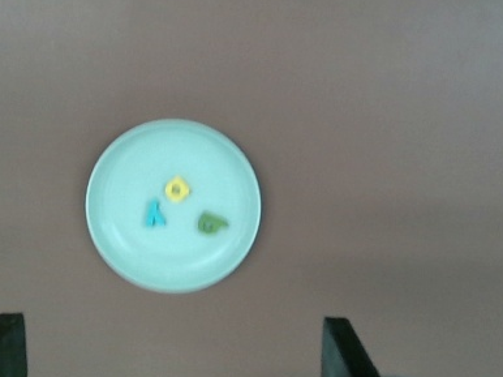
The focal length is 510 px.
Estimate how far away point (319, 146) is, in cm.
58.4
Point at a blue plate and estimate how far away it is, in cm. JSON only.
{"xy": [172, 191], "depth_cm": 58.9}
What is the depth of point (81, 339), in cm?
62.0
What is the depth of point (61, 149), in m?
0.59
